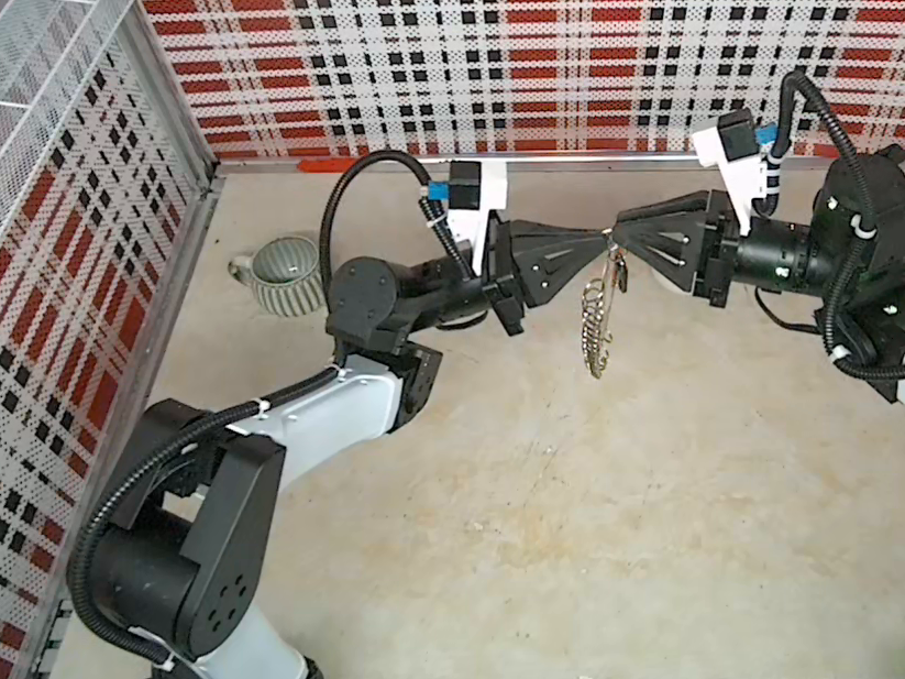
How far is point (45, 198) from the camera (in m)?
0.91
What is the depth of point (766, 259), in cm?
64.1
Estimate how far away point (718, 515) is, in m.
0.89
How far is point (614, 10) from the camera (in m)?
1.10
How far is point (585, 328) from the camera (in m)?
0.72
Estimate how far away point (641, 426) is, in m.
0.97
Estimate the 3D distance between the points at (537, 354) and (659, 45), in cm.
47.5
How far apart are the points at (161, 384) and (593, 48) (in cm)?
72.8
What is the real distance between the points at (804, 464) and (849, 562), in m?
0.12
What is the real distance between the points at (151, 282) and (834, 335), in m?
0.96
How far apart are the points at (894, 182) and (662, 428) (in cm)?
48.2
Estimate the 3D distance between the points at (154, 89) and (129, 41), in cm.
8.0
